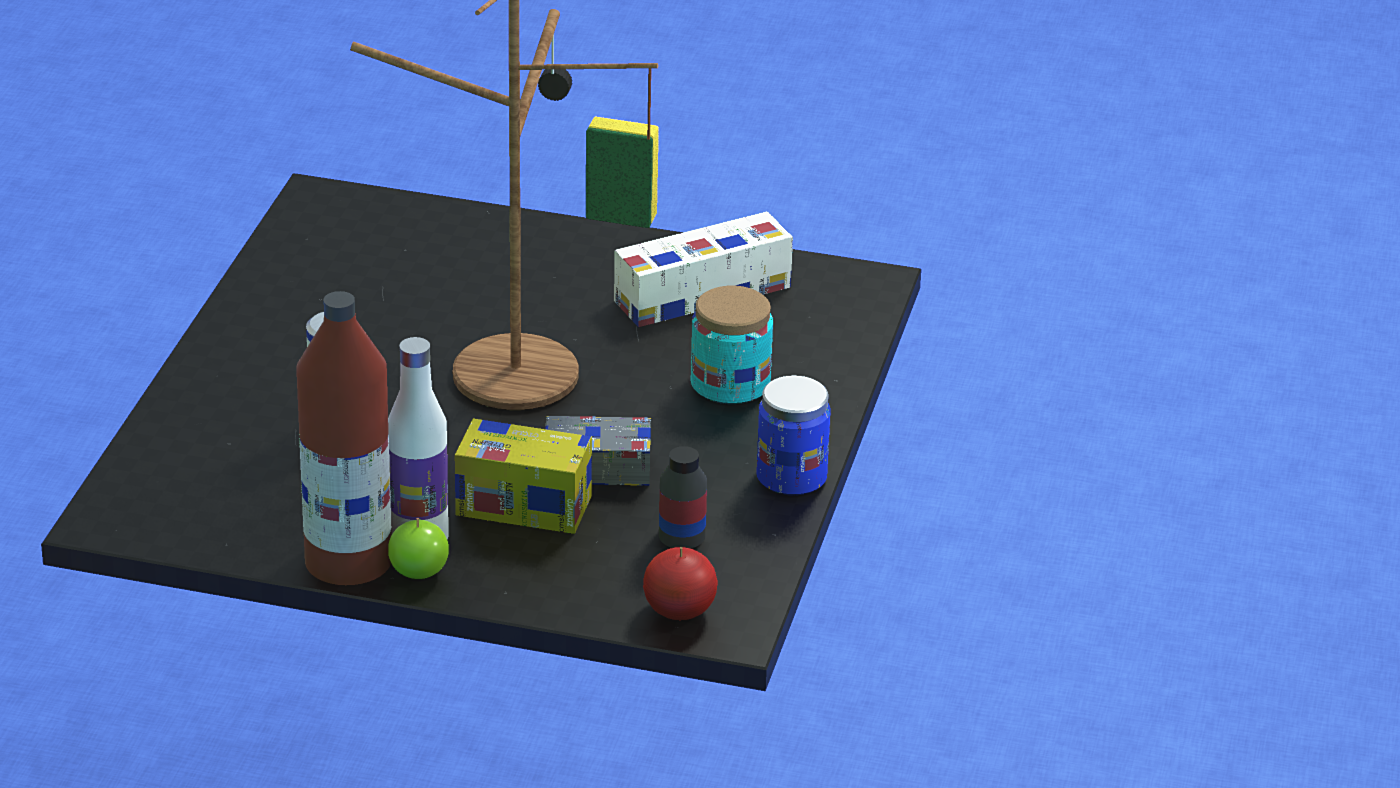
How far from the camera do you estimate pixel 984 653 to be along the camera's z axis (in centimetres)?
500.6

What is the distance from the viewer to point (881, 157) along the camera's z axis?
6.087 m

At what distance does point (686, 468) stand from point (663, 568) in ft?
0.433

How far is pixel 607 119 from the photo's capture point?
12.795 feet

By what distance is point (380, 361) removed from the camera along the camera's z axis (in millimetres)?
3654

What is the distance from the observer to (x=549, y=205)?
5.938m

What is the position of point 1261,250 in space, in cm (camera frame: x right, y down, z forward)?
(87.9, -22.5, 587.5)

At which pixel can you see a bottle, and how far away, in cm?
(344, 449), 366.3 cm

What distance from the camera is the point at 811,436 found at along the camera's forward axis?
385.7 cm

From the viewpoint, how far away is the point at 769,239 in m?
4.192

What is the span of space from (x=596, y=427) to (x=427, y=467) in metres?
0.239

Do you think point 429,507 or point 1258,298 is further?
point 1258,298

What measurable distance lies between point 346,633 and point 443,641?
0.430 ft

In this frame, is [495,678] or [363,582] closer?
[363,582]

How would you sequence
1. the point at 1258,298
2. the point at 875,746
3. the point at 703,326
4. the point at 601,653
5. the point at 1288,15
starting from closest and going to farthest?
the point at 601,653
the point at 703,326
the point at 875,746
the point at 1258,298
the point at 1288,15

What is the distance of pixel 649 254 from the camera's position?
4.159 metres

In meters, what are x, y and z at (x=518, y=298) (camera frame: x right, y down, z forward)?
(-0.194, -0.102, 4.012)

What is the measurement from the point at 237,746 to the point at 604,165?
1.242 meters
